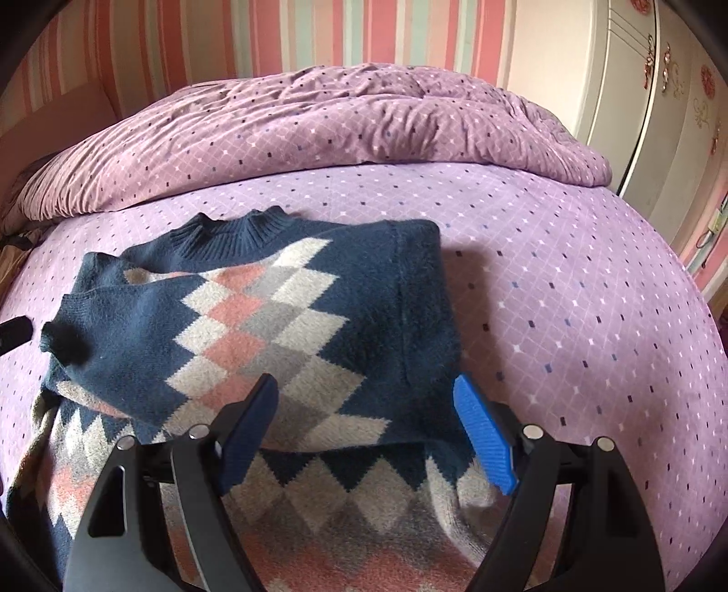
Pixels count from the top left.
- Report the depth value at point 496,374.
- 21.1 centimeters
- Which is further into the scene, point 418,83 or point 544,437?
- point 418,83
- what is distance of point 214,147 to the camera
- 39.3 centimeters
